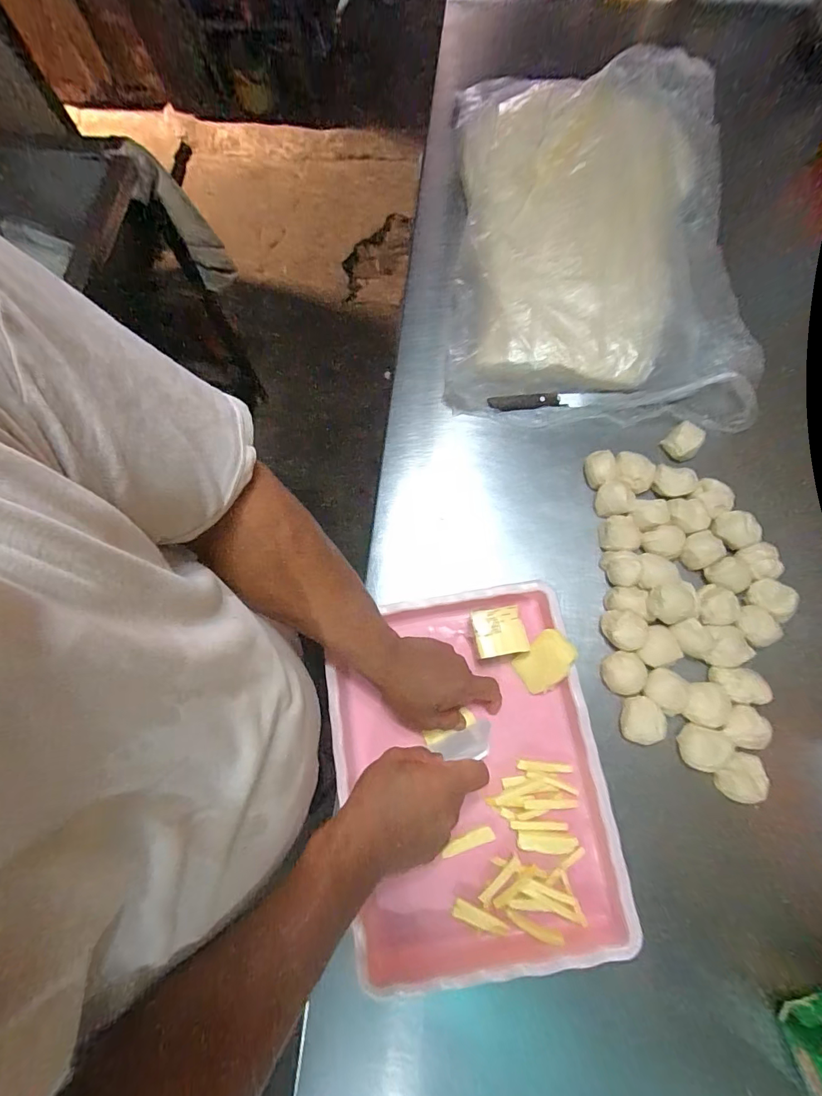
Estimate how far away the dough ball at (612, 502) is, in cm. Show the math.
Edge pixels: (594, 499), (635, 499)
True span ≈ 5.1 cm
Apparent span = 635 - 594 = 41 px
Focal length ≈ 440 px
Depth = focal length × true span / apparent span = 440 × 5.1 / 41 = 54.7 cm
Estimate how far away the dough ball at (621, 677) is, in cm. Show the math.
Edge pixels: (600, 674), (648, 674)
True span ≈ 5.5 cm
Apparent span = 648 - 600 = 48 px
Depth = focal length × true span / apparent span = 440 × 5.5 / 48 = 50.4 cm
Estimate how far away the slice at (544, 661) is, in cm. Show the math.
Edge pixels: (523, 685), (569, 641)
True span ≈ 7.1 cm
Apparent span = √((569 - 523)² + (685 - 641)²) = 64 px
Depth = focal length × true span / apparent span = 440 × 7.1 / 64 = 48.8 cm
